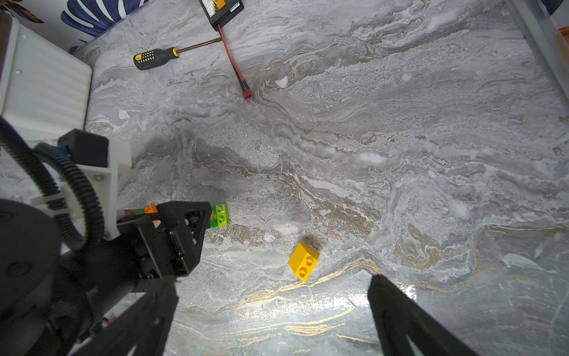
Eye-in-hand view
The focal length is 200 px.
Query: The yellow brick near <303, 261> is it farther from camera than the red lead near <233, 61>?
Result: No
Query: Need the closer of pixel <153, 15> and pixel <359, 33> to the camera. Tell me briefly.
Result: Closer: pixel <359, 33>
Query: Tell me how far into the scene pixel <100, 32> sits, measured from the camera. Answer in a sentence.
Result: It's roughly 53.0 cm from the lens.
